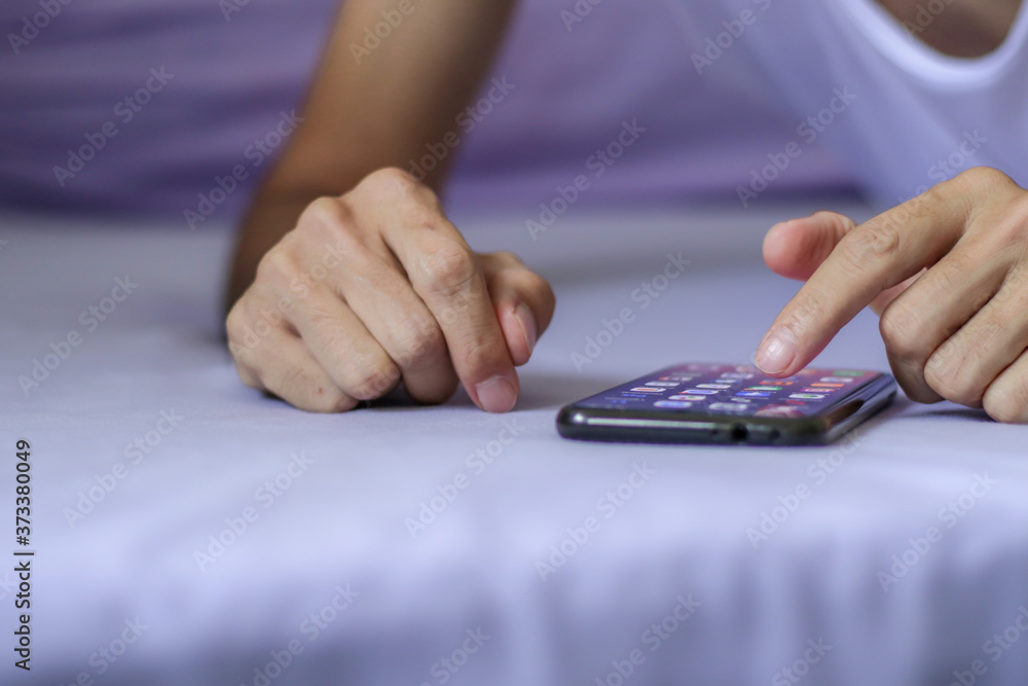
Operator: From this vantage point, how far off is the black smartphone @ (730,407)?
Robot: Approx. 439 mm
